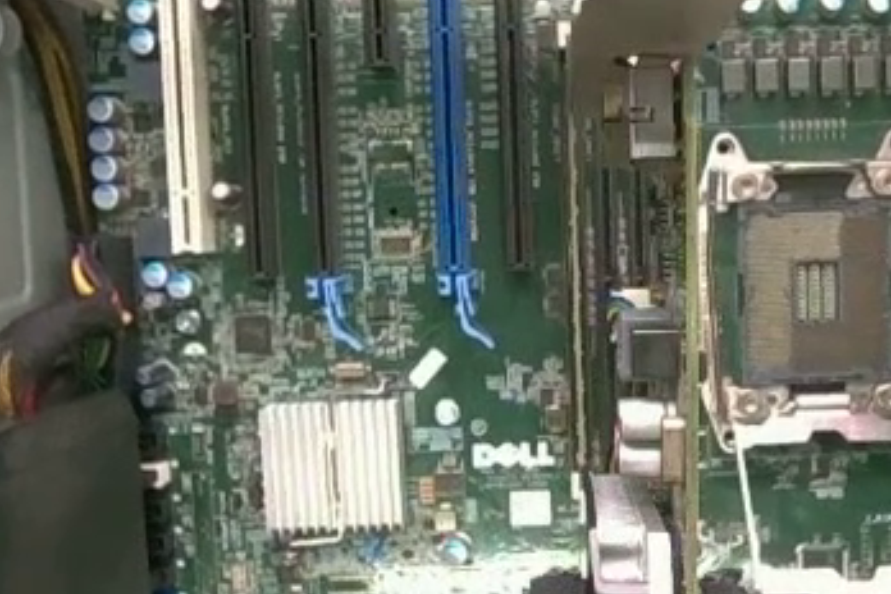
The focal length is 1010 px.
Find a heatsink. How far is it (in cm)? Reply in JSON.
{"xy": [331, 451], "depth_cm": 32.2}
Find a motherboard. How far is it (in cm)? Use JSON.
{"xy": [426, 300], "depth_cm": 32.5}
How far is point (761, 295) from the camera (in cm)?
32.5
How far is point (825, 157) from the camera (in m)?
0.32
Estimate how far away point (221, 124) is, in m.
0.32
